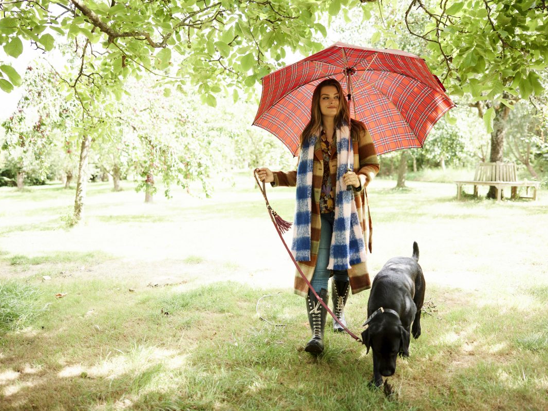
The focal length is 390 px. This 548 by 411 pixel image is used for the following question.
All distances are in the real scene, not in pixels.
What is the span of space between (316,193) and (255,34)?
5.16ft

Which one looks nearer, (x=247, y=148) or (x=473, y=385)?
(x=473, y=385)

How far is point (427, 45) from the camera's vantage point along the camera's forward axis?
161 inches

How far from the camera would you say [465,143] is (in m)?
17.3

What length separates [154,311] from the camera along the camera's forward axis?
4373mm

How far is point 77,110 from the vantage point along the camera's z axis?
284 inches

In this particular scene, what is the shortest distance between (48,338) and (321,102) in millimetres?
3382

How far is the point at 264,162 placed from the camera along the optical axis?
2451 cm

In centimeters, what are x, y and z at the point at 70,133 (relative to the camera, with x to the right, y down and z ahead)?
(-505, -179, 961)

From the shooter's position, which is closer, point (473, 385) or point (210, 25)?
point (473, 385)

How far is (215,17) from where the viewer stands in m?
3.82

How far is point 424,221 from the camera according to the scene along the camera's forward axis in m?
10.7

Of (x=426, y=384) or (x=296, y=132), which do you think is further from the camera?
(x=296, y=132)

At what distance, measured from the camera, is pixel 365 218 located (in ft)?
11.2

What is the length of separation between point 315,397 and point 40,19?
4.03 metres

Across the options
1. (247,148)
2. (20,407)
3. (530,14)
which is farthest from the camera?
(247,148)

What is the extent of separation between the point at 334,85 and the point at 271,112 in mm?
711

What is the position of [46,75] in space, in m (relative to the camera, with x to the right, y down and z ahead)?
(-5.38, -3.07, 9.15)

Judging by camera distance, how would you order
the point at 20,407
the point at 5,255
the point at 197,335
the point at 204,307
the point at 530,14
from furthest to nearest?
the point at 5,255 > the point at 204,307 > the point at 197,335 > the point at 530,14 > the point at 20,407

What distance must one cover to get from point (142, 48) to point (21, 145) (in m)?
6.64

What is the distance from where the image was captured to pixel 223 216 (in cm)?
1391

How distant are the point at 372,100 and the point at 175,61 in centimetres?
558

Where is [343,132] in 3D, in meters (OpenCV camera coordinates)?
(0.57, -0.60, 3.21)
